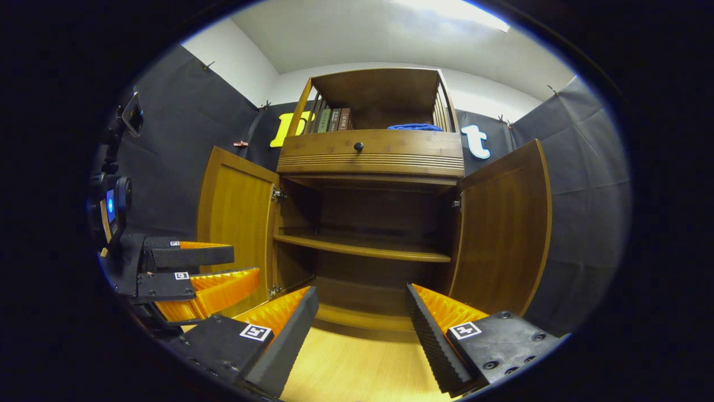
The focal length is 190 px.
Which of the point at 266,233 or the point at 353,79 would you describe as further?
the point at 353,79

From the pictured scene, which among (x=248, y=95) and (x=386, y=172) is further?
(x=248, y=95)

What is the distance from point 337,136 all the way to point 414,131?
225 millimetres

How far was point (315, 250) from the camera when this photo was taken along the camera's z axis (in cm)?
81.7

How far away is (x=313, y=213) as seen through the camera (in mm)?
770

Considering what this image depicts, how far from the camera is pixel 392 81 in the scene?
64.3 cm

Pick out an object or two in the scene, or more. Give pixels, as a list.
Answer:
- floor (358,366)

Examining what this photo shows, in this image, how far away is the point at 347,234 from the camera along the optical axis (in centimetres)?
80.6

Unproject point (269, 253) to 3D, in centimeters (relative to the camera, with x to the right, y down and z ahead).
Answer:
(-26.3, 17.4, 47.9)

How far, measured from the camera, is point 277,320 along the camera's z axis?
0.262 feet

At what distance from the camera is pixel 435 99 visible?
706 millimetres

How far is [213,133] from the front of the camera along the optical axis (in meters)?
0.78

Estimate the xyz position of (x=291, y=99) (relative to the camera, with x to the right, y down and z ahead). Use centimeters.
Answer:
(-58.2, -102.5, 132.4)

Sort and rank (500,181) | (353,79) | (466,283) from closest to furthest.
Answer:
1. (500,181)
2. (466,283)
3. (353,79)

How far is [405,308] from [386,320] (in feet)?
0.41

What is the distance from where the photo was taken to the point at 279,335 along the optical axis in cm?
6.4

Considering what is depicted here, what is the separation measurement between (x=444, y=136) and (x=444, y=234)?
325 mm

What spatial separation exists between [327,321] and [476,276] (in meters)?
0.57
